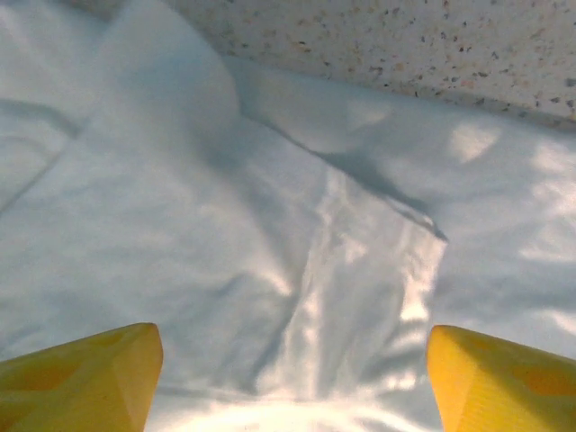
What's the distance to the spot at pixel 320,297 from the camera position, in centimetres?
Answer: 17.2 cm
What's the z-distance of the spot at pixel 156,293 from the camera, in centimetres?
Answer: 17.6 cm
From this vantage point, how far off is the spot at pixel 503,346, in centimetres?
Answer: 7.6 cm
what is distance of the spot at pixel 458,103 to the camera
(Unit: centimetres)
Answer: 15.3 cm
